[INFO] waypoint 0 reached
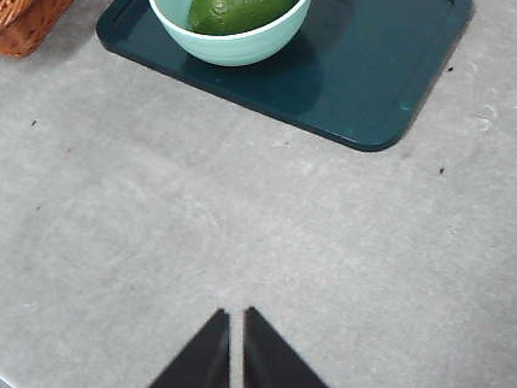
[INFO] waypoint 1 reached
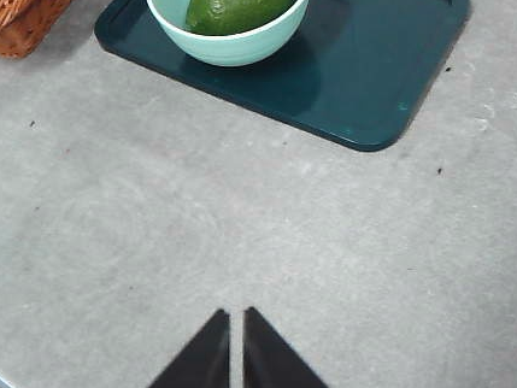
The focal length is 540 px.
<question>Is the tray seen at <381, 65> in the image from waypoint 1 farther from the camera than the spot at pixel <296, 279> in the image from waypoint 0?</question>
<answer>Yep</answer>
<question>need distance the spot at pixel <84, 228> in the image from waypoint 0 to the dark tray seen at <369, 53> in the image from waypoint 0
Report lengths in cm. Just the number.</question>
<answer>24.1</answer>
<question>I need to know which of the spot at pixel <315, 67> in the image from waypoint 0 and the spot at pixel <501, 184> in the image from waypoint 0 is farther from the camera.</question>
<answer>spot at pixel <315, 67> in the image from waypoint 0</answer>
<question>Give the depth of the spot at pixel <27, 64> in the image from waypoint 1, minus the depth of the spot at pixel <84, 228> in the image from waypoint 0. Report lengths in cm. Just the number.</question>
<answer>8.0</answer>
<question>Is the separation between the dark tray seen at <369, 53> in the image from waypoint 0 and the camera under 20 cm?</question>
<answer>Nope</answer>
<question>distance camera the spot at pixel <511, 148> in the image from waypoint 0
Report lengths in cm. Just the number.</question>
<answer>36.2</answer>
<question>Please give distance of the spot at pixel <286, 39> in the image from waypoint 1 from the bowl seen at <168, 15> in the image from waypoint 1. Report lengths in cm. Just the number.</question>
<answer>9.0</answer>
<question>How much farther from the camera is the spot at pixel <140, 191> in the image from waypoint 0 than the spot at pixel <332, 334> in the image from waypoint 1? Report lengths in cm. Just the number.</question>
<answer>5.9</answer>
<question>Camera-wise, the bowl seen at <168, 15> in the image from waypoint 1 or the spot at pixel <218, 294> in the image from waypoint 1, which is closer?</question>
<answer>spot at pixel <218, 294> in the image from waypoint 1</answer>
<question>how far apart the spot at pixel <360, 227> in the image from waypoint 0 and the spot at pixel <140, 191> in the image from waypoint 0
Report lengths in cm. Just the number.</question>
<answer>15.2</answer>
